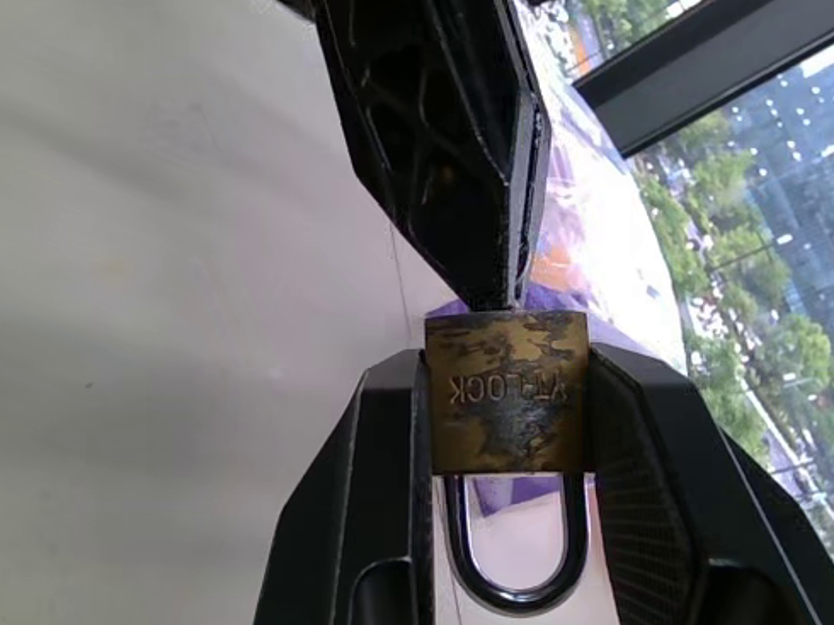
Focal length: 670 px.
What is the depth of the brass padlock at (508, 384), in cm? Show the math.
Real size ~ 2.2 cm
Endpoints: (507, 312), (510, 472)
Apparent size = sqrt((510 - 507)**2 + (472 - 312)**2) = 160 px
Depth = focal length * real size / apparent size = 670 * 2.2 / 160 = 9.2 cm
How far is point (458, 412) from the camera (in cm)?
9.5
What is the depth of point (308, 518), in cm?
6.5
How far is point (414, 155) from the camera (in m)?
0.09
